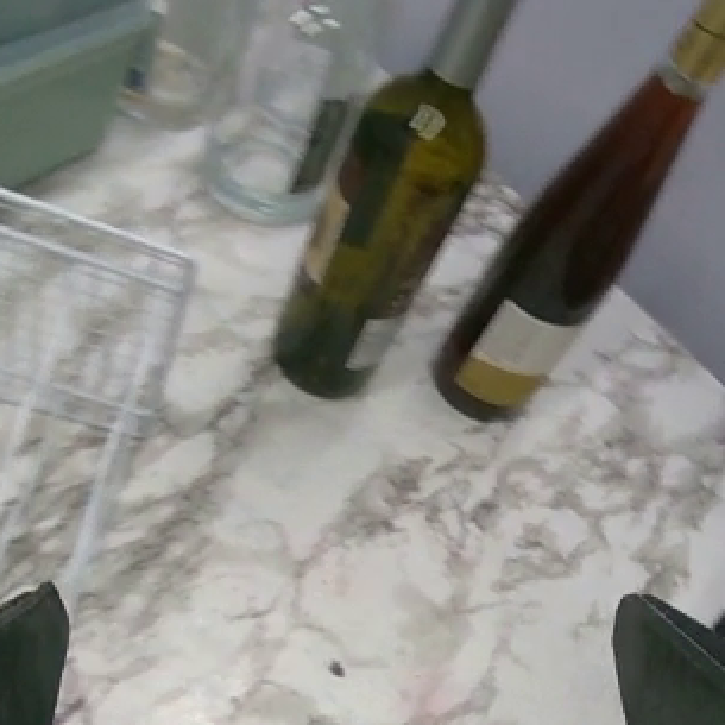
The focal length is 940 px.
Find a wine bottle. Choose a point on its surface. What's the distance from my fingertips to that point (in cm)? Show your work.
Where the fingertips would meet: at (338, 614), depth ≈ 14.9 cm
Wine bottle: at (407, 174), depth ≈ 47.4 cm
Forward = object depth - fingertip depth = 47.4 - 14.9 = 32.5 cm
Right of the fingertips ≈ 2.0 cm
Down from the fingertips ≈ -18.3 cm
Total distance = sqrt(forward^2 + right^2 + down^2) = sqrt(32.5^2 + 2.0^2 + (-18.3)^2) = 37.4 cm
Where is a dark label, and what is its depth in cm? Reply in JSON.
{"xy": [333, 115], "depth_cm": 61.7}
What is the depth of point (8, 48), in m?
0.507
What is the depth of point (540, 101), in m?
0.822
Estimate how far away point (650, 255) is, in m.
0.823
